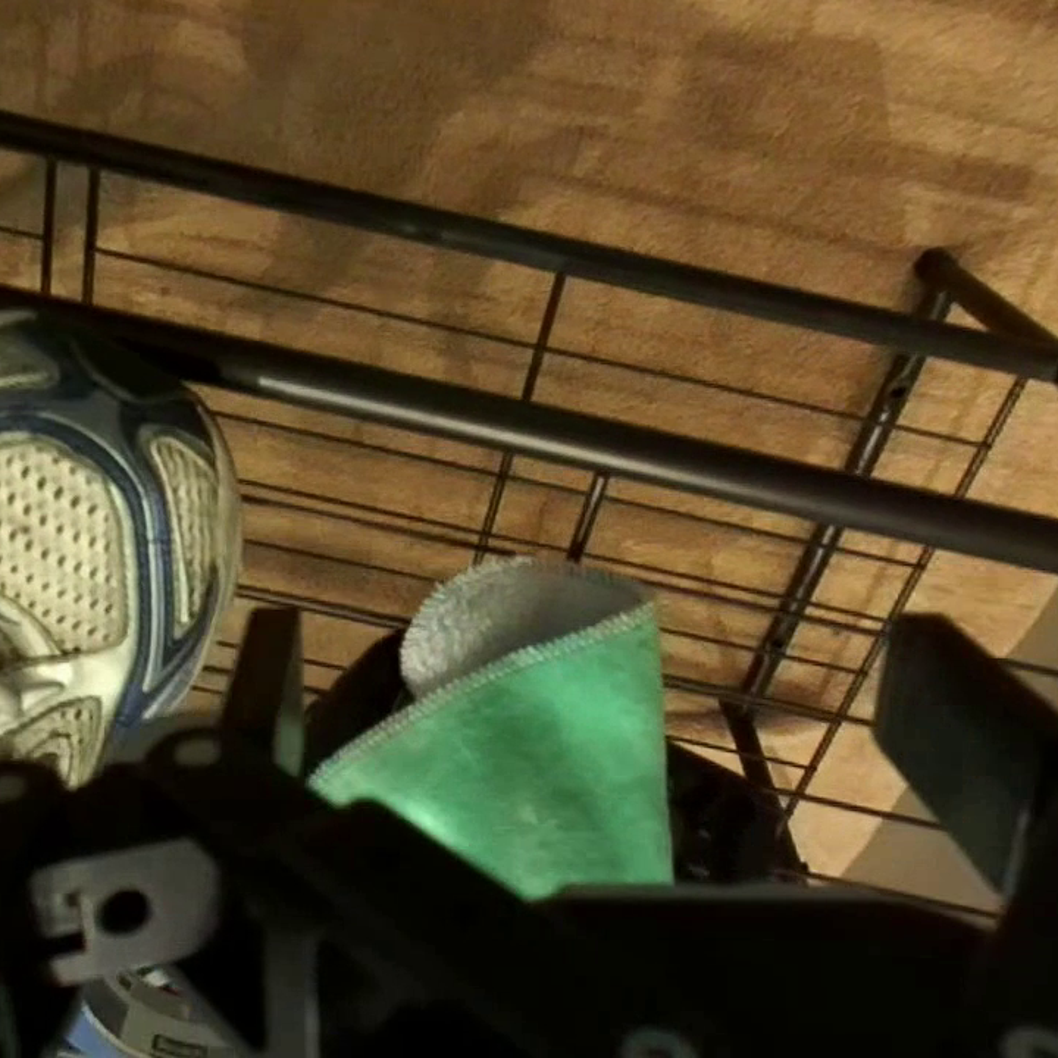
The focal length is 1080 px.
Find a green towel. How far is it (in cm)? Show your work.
Pixel: (515, 761)
Endpoints: (357, 738), (663, 722)
Size in pixels = sqrt((663 - 357)**2 + (738 - 722)**2) = 306 px
True size ~ 7.8 cm
Depth = focal length * true size / size in pixels = 1080 * 7.8 / 306 = 27.5 cm
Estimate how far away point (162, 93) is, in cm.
52.6
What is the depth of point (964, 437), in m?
0.58
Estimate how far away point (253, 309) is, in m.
0.57
